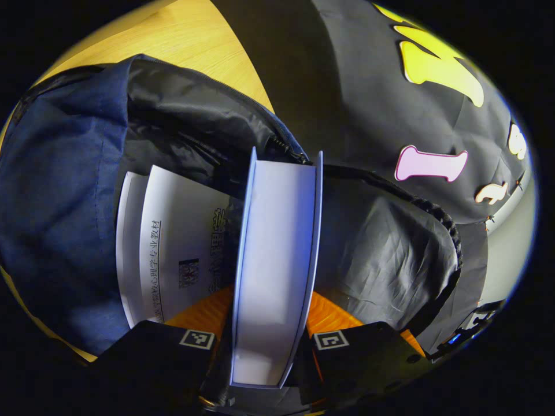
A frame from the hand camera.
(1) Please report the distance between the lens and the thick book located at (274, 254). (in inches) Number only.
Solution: 3.8
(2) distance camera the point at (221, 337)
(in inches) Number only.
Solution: 2.6
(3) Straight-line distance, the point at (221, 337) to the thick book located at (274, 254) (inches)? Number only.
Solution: 2.3
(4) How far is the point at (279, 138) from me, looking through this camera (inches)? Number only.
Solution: 5.8
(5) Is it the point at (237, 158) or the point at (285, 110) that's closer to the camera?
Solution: point at (237, 158)
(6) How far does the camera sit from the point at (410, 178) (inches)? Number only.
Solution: 19.2
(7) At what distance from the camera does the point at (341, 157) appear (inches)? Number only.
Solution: 21.1
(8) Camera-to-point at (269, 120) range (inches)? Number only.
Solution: 5.3
